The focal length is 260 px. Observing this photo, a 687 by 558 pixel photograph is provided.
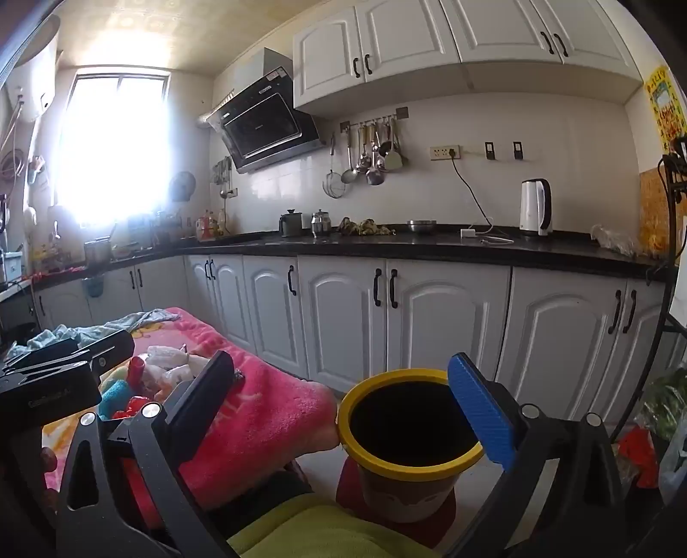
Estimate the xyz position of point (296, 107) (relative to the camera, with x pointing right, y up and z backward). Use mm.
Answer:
(-243, 953, -1198)

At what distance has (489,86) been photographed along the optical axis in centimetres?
84.1

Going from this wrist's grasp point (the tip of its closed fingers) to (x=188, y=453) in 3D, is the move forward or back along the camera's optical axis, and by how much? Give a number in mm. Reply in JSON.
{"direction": "back", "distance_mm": 64}

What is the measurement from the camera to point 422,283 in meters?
0.779

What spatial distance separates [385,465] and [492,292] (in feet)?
1.851

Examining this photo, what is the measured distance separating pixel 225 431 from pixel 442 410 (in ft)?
1.382

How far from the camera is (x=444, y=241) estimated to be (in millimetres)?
824

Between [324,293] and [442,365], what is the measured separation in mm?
511

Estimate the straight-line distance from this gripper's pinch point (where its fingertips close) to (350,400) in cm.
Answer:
36.6

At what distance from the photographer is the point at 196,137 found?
2.128 metres

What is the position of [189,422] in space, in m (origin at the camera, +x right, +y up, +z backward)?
(-0.053, -0.049, -0.072)

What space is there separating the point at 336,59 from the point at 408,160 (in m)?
0.675

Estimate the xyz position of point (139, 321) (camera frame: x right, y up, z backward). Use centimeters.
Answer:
(-66.5, -12.9, -67.3)

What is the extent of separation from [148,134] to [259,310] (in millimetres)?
2151

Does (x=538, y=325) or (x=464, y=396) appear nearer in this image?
(x=464, y=396)

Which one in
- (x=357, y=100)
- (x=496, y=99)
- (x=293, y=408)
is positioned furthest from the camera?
(x=357, y=100)

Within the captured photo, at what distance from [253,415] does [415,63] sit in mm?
1296

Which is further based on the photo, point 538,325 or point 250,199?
point 250,199

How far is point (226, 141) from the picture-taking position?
176.3cm

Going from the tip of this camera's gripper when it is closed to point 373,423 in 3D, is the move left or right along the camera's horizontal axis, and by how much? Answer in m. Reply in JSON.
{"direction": "right", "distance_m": 0.066}

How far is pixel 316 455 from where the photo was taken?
2.679 feet

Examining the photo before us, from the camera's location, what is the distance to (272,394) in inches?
15.21

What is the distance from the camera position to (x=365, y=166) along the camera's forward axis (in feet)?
4.520

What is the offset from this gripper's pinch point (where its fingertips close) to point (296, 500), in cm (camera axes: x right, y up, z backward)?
(-5.9, -24.3, -11.8)

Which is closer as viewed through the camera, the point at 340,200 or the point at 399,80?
the point at 399,80

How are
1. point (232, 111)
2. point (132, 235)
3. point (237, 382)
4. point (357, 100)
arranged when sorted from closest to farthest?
1. point (237, 382)
2. point (357, 100)
3. point (232, 111)
4. point (132, 235)

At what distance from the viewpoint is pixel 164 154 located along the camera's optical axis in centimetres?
189.5
